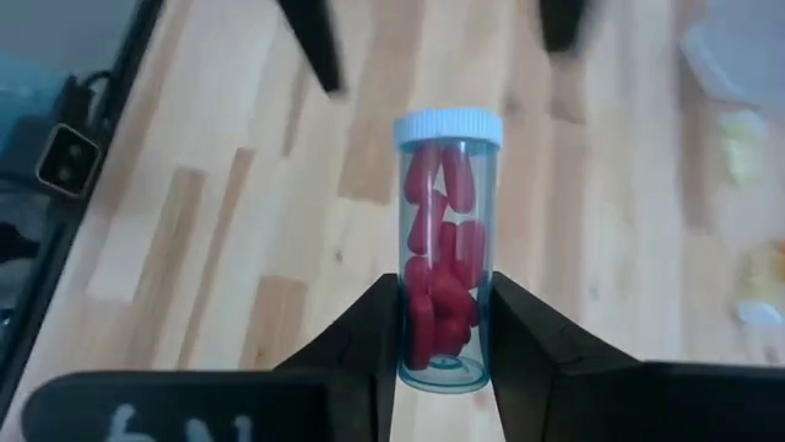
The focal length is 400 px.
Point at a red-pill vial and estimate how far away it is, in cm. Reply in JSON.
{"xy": [448, 139], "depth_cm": 9.4}
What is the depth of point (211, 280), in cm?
30.2
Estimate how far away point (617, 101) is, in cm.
38.6
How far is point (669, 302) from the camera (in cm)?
33.8
